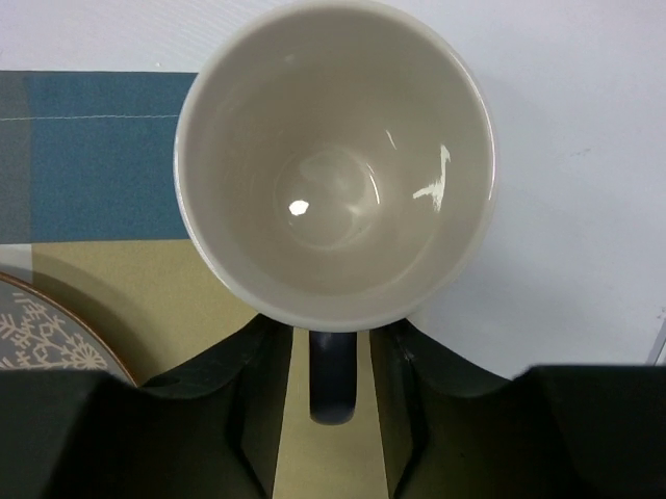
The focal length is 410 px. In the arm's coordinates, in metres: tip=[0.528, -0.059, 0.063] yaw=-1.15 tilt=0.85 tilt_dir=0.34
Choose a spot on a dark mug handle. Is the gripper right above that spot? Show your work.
Dark mug handle: at (333, 385)
Going straight down, the gripper lands at: (329, 305)
Offset right in the picture: about -0.001 m
Offset up in the picture: about -0.019 m
Picture right, in the arm's axes = (cos(yaw), sin(yaw)) = (cos(-1.15), sin(-1.15)) = (0.408, -0.913)
Picture up, in the arm's axes = (-sin(yaw), cos(yaw)) = (0.913, 0.408)
Move = offset right * picture right + offset up * picture up = -0.001 * (0.408, -0.913) + (-0.019) * (0.913, 0.408) = (-0.018, -0.007) m
Target = tip + move = (0.528, -0.059) + (-0.018, -0.007) = (0.510, -0.066) m
Length of the move = sqrt((-0.018)^2 + (-0.007)^2) = 0.019 m
Lined up (within 0.02 m)? 0.019 < 0.02, so yes
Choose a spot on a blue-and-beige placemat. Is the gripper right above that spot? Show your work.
Blue-and-beige placemat: at (103, 156)
Going straight down, the gripper lands at: (329, 305)
Offset right in the picture: about -0.103 m
Offset up in the picture: about 0.065 m
Picture right, in the arm's axes = (cos(yaw), sin(yaw)) = (cos(-1.15), sin(-1.15)) = (0.408, -0.913)
Picture up, in the arm's axes = (-sin(yaw), cos(yaw)) = (0.913, 0.408)
Move = offset right * picture right + offset up * picture up = -0.103 * (0.408, -0.913) + 0.065 * (0.913, 0.408) = (0.017, 0.121) m
Target = tip + move = (0.528, -0.059) + (0.017, 0.121) = (0.545, 0.062) m
Length of the move = sqrt(0.017^2 + 0.121^2) = 0.122 m
Lined up (within 0.02 m)? 0.122 >= 0.02, so no
